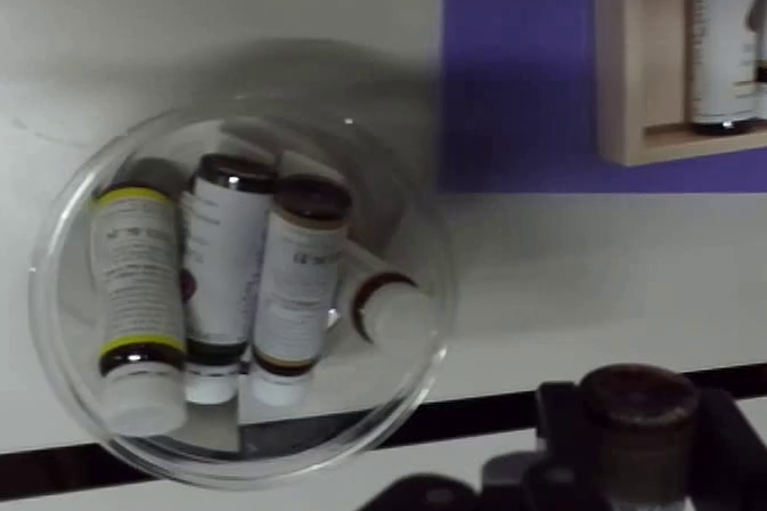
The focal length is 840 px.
Prompt: Let me know the length of the small white-labelled bottle seen at (x=308, y=216). Report lengths in centimetres.
Response: 7.3cm

Prompt: What's farther from the viewpoint: the small white-labelled bottle seen at (x=308, y=216) or the wooden tray seen at (x=652, y=96)?
Response: the wooden tray

Prompt: I'm wondering how far the small white-labelled bottle seen at (x=308, y=216) is from the wooden tray seen at (x=652, y=96). Report lengths in centimetres.
Response: 15.8cm

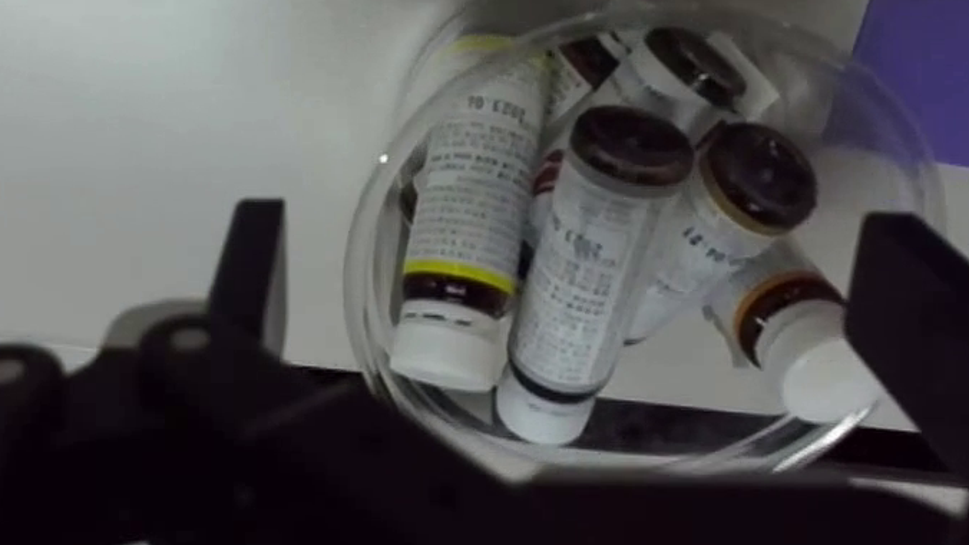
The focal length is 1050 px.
Prompt: I'm wondering how far the vial seen at (x=629, y=145) is from the small white-labelled bottle seen at (x=463, y=245). Report lengths in centimetres.
Response: 4.0cm

